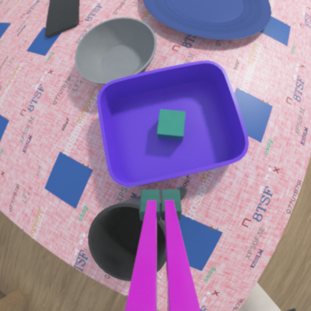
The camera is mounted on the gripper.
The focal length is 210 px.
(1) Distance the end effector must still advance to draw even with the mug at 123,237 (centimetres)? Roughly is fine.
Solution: 6 centimetres.
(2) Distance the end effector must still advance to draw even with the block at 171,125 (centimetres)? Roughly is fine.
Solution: 13 centimetres.
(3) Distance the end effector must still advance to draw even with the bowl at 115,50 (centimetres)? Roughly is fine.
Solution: 25 centimetres.
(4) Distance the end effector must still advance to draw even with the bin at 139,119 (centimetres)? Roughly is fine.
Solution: 17 centimetres.
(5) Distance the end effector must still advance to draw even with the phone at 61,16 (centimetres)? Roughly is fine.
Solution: 33 centimetres.
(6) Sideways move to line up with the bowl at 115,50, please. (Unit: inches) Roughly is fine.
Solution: Left 3 inches.
